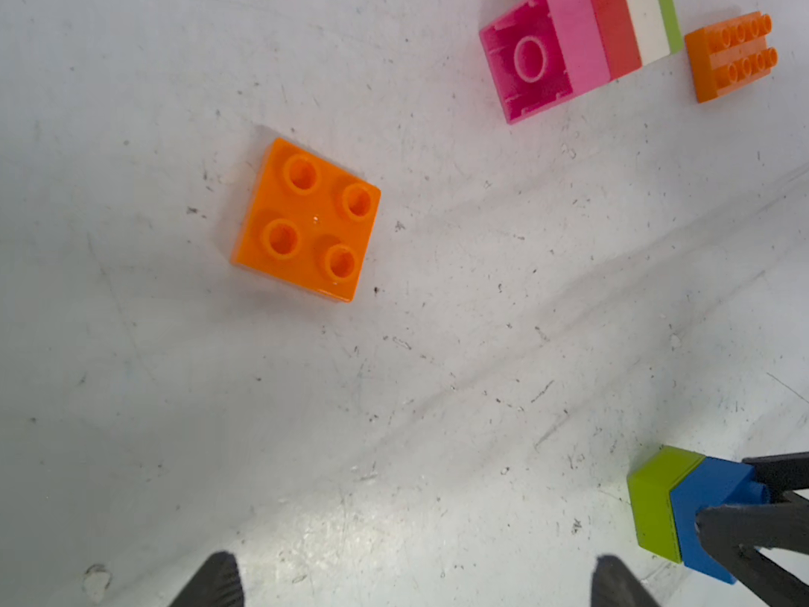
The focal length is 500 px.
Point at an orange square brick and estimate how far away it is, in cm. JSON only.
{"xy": [307, 222], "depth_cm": 12.7}
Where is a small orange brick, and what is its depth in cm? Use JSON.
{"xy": [728, 54], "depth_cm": 24.8}
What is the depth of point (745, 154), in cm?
27.6
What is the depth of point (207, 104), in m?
0.124
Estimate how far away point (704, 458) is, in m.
0.216
